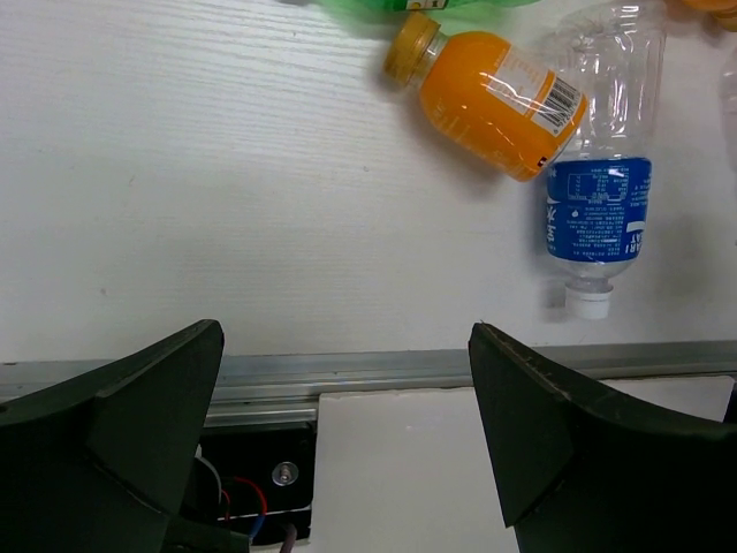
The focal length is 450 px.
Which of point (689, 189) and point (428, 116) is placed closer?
point (428, 116)

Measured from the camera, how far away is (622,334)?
395mm

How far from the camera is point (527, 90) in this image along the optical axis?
249 millimetres

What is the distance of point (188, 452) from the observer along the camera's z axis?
12.4 cm

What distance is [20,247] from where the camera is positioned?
0.27 metres

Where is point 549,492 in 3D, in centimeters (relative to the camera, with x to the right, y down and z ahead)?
(3.7, 4.1, 8.7)

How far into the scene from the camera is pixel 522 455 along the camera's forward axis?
102 mm

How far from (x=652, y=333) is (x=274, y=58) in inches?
15.25

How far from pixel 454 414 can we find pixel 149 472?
29.7 cm

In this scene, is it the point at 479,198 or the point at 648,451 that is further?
the point at 479,198

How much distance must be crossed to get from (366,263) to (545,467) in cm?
23.9

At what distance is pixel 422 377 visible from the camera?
0.35m

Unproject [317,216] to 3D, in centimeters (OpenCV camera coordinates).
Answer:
(-2.9, -4.3, 30.4)

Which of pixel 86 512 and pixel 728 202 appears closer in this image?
pixel 86 512

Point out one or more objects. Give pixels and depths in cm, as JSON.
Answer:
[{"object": "orange bottle", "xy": [489, 101], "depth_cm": 25.1}]

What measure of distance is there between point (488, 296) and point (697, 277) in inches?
8.21

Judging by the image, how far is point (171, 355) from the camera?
0.11m

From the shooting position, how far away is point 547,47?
31.6 cm
